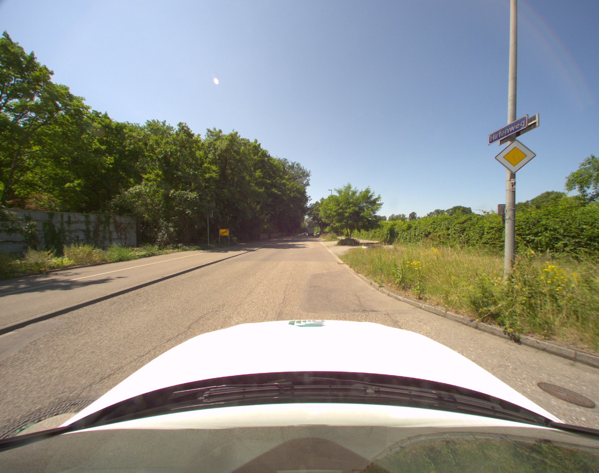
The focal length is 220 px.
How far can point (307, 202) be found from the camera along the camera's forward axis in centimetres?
6572

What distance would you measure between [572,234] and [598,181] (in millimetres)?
7933

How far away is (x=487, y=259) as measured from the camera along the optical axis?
26.1 feet

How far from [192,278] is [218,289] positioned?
1984 millimetres

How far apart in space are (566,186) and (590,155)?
1.52 metres

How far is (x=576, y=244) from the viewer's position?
7.23 meters

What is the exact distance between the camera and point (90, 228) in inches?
588

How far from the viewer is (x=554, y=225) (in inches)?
311

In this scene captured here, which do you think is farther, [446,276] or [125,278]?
[125,278]

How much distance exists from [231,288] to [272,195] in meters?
33.3

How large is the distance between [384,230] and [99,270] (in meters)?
25.7

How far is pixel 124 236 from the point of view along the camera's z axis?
17009mm

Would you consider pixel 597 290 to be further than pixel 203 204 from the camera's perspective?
No

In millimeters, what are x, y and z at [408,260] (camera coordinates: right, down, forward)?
(2923, 701, 6271)

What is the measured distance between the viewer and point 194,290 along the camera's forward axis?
5702 mm

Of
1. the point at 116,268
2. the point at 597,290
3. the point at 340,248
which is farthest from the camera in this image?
the point at 340,248

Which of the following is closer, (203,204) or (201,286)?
(201,286)

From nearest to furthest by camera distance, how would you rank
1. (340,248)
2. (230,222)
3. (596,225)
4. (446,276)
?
(446,276), (596,225), (340,248), (230,222)

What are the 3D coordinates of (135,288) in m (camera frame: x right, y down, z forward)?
(-4.44, 1.40, 5.90)

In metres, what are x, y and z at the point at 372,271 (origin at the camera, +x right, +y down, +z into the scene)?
(2.17, 1.14, 7.08)

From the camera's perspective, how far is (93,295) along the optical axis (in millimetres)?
5039

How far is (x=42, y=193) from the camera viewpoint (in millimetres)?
18688

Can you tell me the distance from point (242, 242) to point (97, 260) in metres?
20.5
